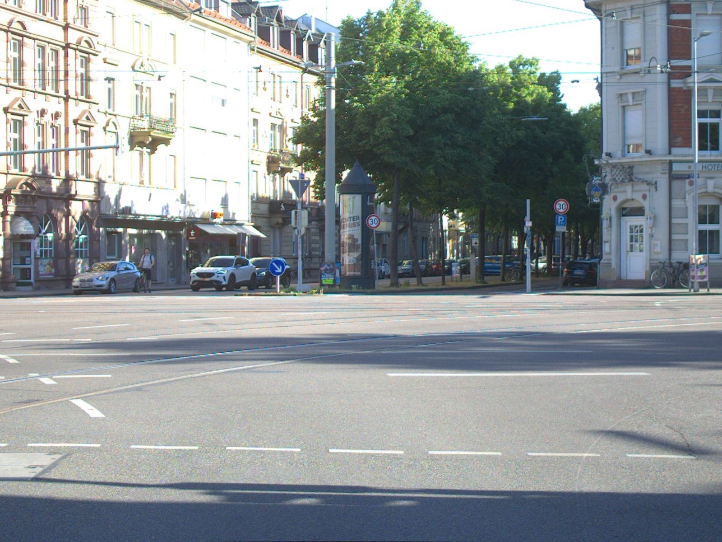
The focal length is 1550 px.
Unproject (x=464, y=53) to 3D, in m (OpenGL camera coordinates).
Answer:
(4.62, 9.62, -69.07)

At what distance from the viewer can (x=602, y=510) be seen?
8.89 metres

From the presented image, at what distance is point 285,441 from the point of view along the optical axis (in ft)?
37.1

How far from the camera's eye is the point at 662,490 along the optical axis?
960cm

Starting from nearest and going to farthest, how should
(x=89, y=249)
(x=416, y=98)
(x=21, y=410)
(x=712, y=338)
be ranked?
(x=21, y=410)
(x=712, y=338)
(x=416, y=98)
(x=89, y=249)

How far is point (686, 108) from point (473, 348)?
128 feet

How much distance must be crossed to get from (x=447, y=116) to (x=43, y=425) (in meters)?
58.5

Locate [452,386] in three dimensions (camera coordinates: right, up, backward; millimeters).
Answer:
(931, -1172, -15780)

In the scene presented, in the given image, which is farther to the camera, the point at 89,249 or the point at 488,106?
the point at 89,249

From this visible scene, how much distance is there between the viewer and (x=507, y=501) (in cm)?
913

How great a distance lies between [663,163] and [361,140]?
15533mm

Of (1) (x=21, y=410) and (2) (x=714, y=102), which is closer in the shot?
(1) (x=21, y=410)

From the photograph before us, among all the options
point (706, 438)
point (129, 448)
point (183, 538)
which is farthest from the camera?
point (706, 438)

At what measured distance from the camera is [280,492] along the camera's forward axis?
9.15m

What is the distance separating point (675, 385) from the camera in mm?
16081

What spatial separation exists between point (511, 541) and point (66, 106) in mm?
66222

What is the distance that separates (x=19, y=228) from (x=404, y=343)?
48044 millimetres

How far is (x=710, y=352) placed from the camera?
2060cm

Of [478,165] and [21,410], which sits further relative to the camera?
[478,165]

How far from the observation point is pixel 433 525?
8.32m

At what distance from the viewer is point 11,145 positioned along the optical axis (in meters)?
66.8

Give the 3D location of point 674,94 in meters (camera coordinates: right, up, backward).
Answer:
(11.67, 6.52, -57.79)

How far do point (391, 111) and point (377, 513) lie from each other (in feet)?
192
